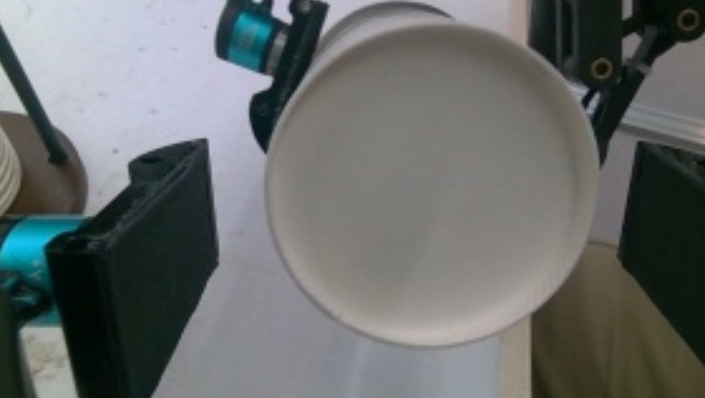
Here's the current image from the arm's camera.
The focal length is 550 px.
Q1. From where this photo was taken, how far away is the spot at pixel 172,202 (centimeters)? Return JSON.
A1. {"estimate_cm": 8.8}

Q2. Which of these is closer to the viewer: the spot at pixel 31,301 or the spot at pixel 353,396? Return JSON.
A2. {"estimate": "spot at pixel 31,301"}

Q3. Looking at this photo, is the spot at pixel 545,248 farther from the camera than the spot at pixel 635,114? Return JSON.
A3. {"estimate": false}

